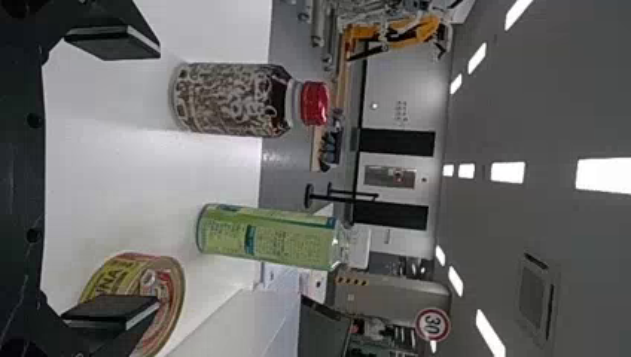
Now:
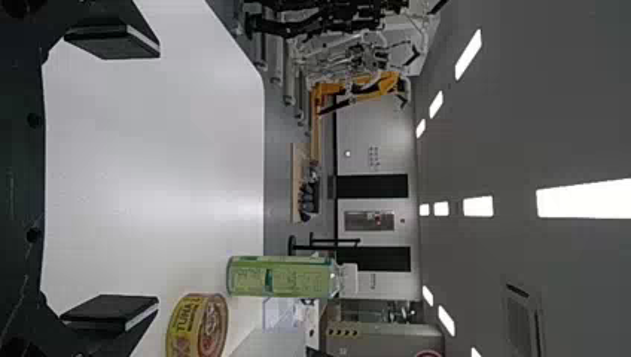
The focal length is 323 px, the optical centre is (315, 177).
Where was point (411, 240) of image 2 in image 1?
[431, 199]
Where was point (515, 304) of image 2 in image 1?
[530, 273]
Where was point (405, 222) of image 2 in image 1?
[427, 181]
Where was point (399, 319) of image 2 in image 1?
[409, 274]
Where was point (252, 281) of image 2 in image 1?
[228, 240]
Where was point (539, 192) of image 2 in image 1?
[581, 162]
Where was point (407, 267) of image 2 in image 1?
[422, 225]
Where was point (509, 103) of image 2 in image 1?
[564, 59]
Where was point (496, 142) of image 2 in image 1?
[540, 103]
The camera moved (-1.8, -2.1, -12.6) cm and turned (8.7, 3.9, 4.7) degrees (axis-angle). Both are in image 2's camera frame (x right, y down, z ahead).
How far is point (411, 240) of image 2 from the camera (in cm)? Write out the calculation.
In image 1: (431, 199)
Lens distortion: small
Corrected for the turn = (431, 199) rotated by (-8.7, -3.9, -4.7) degrees = (412, 239)
Shift in x = 412 - 411 = 1 px, too small to triangulate
Estimated depth ≈ 1024.5 cm
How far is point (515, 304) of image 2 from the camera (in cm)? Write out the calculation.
In image 1: (530, 273)
Lens distortion: small
Corrected for the turn = (530, 273) rotated by (-8.7, -3.9, -4.7) degrees = (519, 306)
Shift in x = 519 - 515 = 4 px, too small to triangulate
Estimated depth ≈ 366.2 cm
